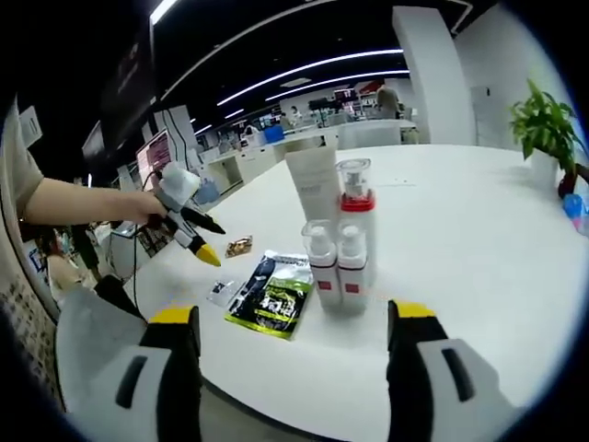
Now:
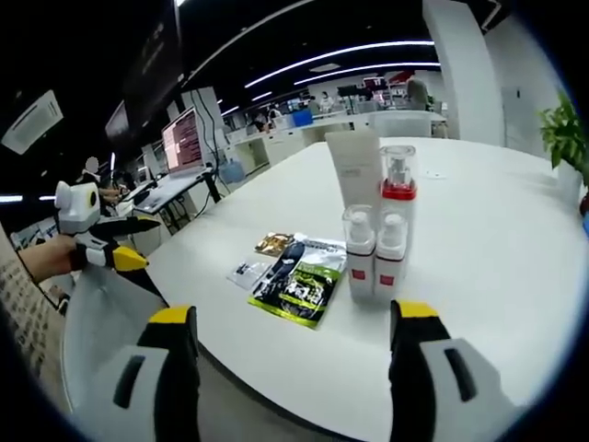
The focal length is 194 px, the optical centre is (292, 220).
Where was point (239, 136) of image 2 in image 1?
[212, 155]
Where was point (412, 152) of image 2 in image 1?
[368, 164]
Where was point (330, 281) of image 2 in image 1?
[302, 293]
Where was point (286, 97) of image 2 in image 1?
[258, 113]
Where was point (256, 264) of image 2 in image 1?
[231, 283]
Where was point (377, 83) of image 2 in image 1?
[347, 94]
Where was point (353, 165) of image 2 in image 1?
[312, 182]
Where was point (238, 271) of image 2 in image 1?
[214, 290]
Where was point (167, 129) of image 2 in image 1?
[141, 151]
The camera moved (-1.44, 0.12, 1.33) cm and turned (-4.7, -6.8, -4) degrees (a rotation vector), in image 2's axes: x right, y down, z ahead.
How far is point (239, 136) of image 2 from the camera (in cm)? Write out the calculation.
In image 1: (212, 155)
Lens distortion: too large to triangulate
Depth by eye ≈ 352.2 cm
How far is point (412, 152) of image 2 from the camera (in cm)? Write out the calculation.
In image 1: (368, 164)
Lens distortion: too large to triangulate
Depth by eye ≈ 15.4 cm
